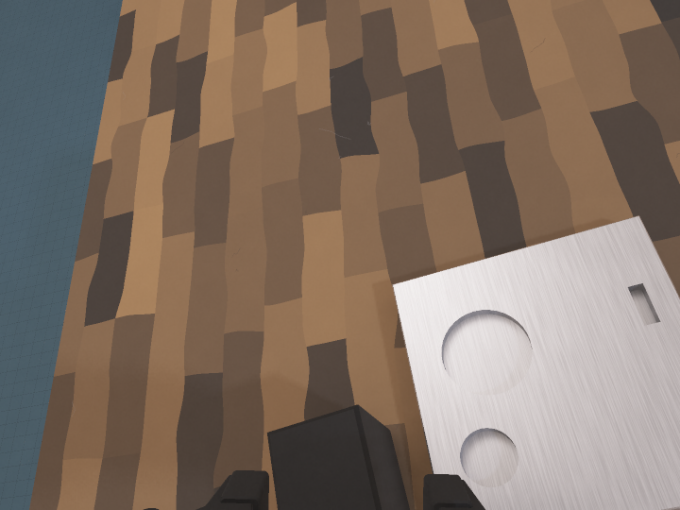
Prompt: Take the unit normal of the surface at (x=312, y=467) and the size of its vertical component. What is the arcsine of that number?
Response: approx. 90 deg

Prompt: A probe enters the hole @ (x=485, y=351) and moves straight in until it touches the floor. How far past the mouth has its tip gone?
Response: approx. 0.4 cm

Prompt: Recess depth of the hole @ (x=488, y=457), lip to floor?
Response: approx. 0.5 cm

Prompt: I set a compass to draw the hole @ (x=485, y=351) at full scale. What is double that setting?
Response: approx. 3.4 cm

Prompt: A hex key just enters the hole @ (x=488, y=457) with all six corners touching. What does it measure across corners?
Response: approx. 2.0 cm

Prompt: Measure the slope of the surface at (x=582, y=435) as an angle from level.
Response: approx. 0 deg

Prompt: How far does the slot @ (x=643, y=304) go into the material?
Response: approx. 0.5 cm

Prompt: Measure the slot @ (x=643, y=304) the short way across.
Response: approx. 0.5 cm

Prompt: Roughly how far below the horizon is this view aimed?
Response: approx. 57 deg

